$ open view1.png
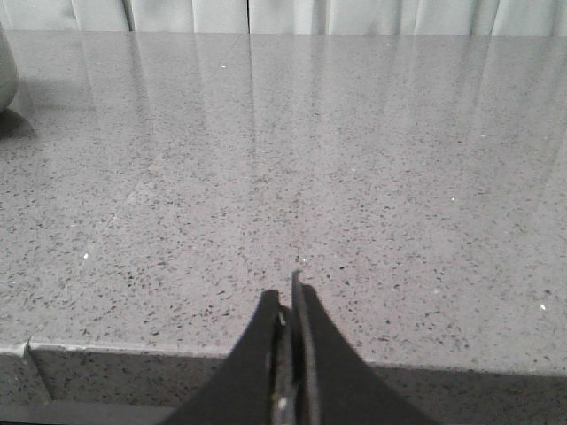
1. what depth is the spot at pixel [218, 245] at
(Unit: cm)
24.1 cm
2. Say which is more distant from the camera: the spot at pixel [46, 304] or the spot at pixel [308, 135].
The spot at pixel [308, 135]
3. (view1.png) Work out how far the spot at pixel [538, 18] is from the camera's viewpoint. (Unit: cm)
68.4 cm
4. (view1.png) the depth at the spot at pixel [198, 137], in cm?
36.4 cm
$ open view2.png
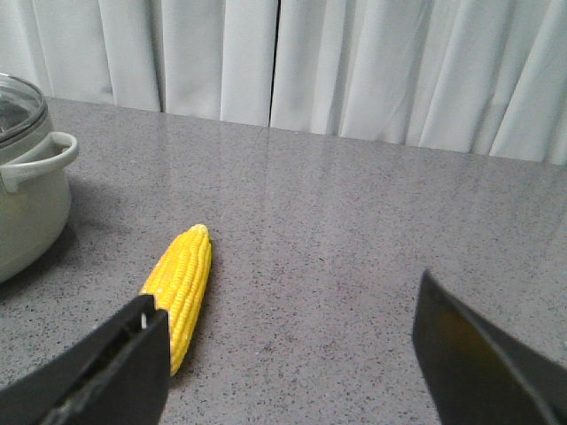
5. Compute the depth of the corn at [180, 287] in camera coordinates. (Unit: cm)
35.4 cm
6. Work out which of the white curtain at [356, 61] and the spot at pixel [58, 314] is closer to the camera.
The spot at pixel [58, 314]
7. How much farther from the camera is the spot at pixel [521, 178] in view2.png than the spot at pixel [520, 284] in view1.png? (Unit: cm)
48.5 cm
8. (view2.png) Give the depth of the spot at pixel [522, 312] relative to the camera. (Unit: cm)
43.2 cm
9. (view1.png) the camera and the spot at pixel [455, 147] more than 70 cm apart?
No
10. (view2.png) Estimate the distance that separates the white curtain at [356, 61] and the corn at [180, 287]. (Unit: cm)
51.1 cm
